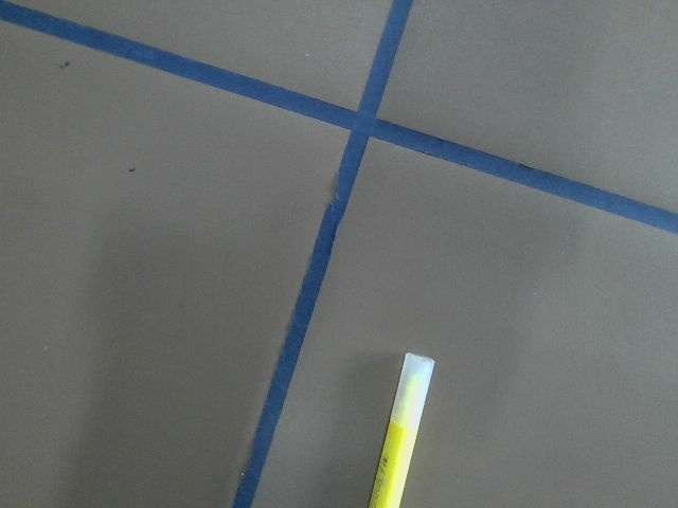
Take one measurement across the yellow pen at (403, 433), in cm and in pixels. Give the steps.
Actual size ~ 1.5 cm
Edges: (387, 429), (415, 436)
Size in the image = sqrt((415 - 387)**2 + (436 - 429)**2) = 29 px
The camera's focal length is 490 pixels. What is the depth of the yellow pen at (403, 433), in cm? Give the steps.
Depth = focal length * actual size / size in the image = 490 * 1.5 / 29 = 25.3 cm
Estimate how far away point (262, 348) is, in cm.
26.4
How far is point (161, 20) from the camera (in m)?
0.257
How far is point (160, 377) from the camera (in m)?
0.265
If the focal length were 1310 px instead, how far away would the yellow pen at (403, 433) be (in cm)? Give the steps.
Depth = focal length * actual size / size in the image = 1310 * 1.5 / 29 = 67.8 cm
